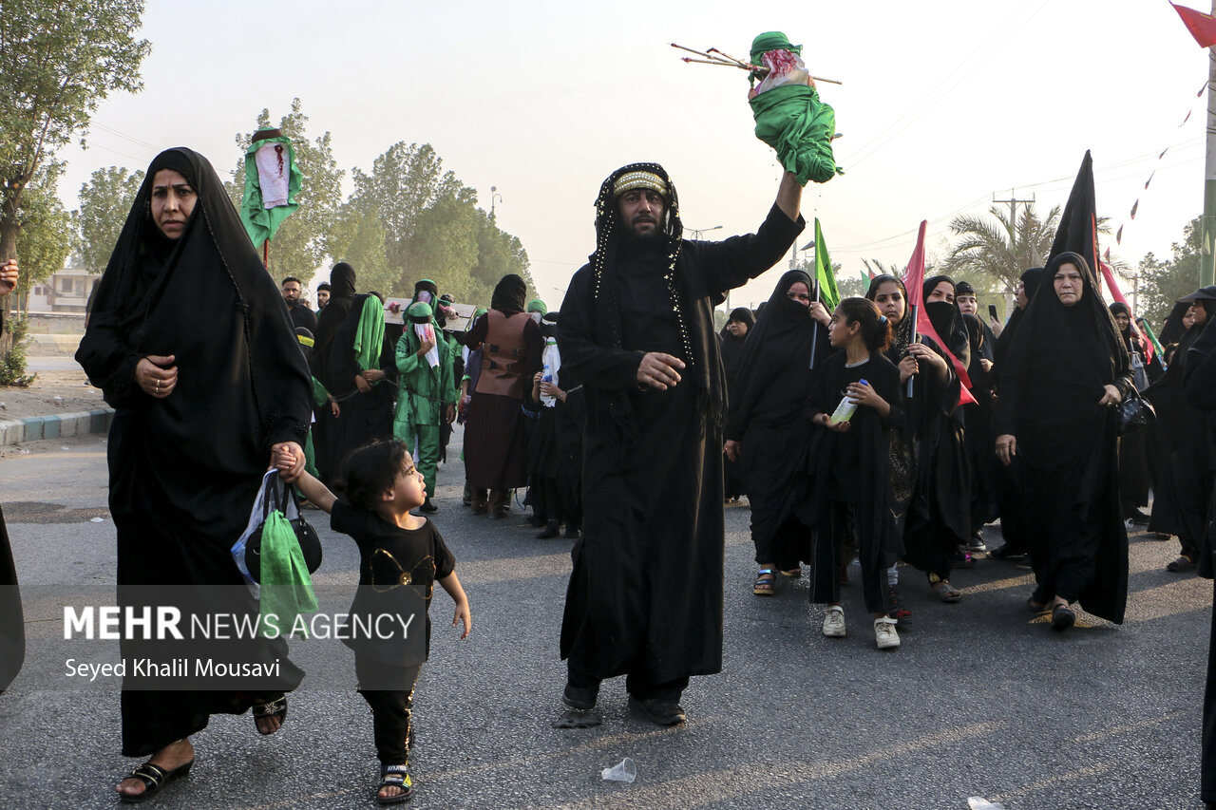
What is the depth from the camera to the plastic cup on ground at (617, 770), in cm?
313.5
